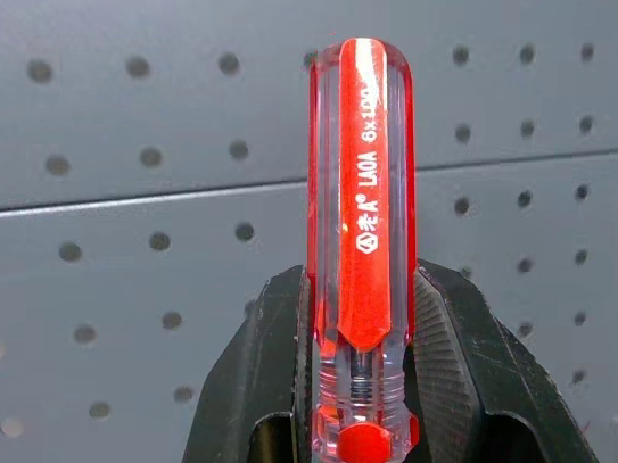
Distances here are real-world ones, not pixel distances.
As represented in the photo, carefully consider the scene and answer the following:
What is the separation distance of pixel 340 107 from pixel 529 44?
0.119 m

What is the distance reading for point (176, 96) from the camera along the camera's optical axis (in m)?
0.146

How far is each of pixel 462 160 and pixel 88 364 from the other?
6.03 inches

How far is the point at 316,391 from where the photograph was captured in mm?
93

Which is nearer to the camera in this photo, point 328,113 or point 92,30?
point 328,113

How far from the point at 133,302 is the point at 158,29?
8.9 cm

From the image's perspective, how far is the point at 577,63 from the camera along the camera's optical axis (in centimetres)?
17.7

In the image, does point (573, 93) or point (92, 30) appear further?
point (573, 93)

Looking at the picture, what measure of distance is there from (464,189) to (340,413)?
11.2 cm

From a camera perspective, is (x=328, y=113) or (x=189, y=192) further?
(x=189, y=192)

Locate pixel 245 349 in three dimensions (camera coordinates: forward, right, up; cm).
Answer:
(7.1, -1.0, -1.9)

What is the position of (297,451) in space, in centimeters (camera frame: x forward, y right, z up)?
(6.0, -0.2, -3.0)

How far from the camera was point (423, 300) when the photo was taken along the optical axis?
8.7 centimetres

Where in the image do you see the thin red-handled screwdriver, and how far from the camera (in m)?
[360, 247], 0.089 m

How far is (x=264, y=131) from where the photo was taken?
15.3 centimetres

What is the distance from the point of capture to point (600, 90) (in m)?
0.180

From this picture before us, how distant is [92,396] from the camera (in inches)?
6.05

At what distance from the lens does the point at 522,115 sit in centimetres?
17.4
